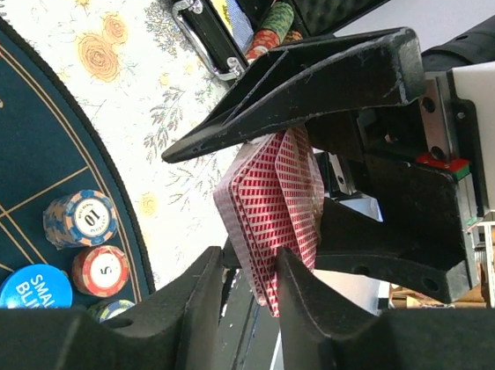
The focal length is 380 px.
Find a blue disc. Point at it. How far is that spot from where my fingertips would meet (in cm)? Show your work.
Where the fingertips would meet: pixel (249, 249), depth ≈ 14.9 cm
Blue disc: pixel (37, 289), depth ≈ 26.1 cm
Ahead = object depth − fingertip depth = 26.1 − 14.9 = 11.2 cm
Right of the fingertips ≈ -14.9 cm
Down from the fingertips ≈ 4.2 cm
Distance = √(ahead² + right² + down²) = √(11.2² + (-14.9)² + 4.2²) = 19.1 cm
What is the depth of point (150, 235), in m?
0.363
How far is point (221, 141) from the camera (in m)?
0.168
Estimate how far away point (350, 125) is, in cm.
17.7
